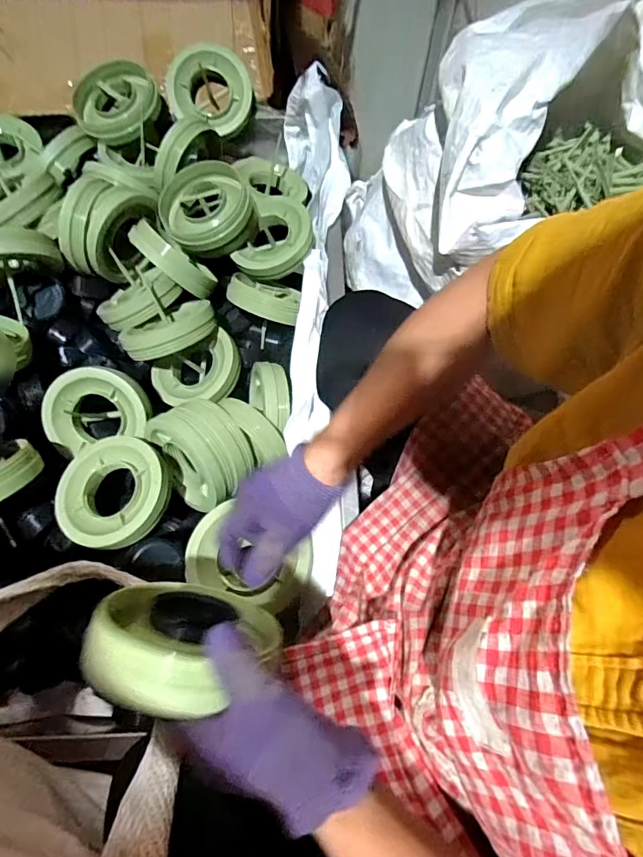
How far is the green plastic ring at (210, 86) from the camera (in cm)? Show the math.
Endpoints: (221, 46), (221, 138)
Actual size ≈ 15.1 cm
Size in the image = 138 - 46 = 92 px
Focal length ≈ 450 px
Distance = focal length * actual size / size in the image = 450 * 15.1 / 92 = 73.9 cm
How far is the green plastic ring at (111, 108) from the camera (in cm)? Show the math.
Endpoints: (72, 103), (161, 103)
Actual size ≈ 13.9 cm
Size in the image = 161 - 72 = 89 px
Distance = focal length * actual size / size in the image = 450 * 13.9 / 89 = 70.3 cm
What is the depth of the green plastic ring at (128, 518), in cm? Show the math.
Endpoints: (55, 492), (170, 492)
Actual size ≈ 13.9 cm
Size in the image = 170 - 55 = 115 px
Distance = focal length * actual size / size in the image = 450 * 13.9 / 115 = 54.4 cm
